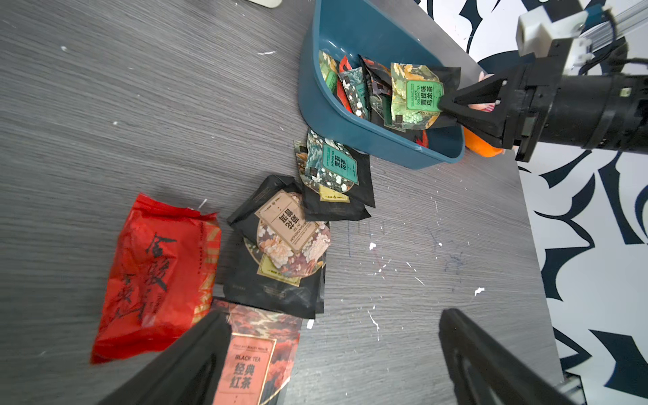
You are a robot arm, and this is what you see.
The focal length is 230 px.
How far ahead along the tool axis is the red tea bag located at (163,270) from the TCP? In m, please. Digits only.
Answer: 0.042
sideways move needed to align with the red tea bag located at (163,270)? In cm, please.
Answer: left 10.2
